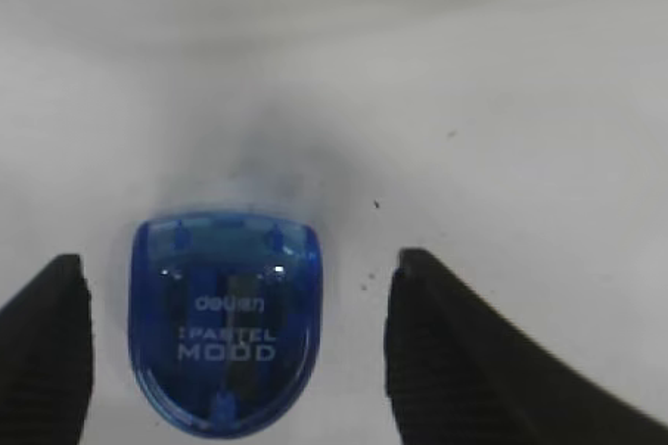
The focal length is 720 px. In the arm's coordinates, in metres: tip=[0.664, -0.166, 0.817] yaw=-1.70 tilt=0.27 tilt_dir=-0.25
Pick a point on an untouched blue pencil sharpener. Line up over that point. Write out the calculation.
Untouched blue pencil sharpener: pixel (224, 323)
Spot straight below the gripper: (231, 242)
Error right in the picture: about -0.001 m
Error up in the picture: about -0.013 m
Picture right, in the arm's axes = (cos(yaw), sin(yaw)) = (cos(-1.70), sin(-1.70)) = (-0.129, -0.992)
Picture up, in the arm's axes = (-sin(yaw), cos(yaw)) = (0.992, -0.129)
Move = error right * picture right + error up * picture up = -0.001 * (-0.129, -0.992) + (-0.013) * (0.992, -0.129) = (-0.013, 0.003) m
New position = tip + move = (0.664, -0.166) + (-0.013, 0.003) = (0.651, -0.163) m
Distance to move = sqrt((-0.013)^2 + 0.003^2) = 0.013 m
Lined up already (within 0.02 m)? 0.013 < 0.02, so yes
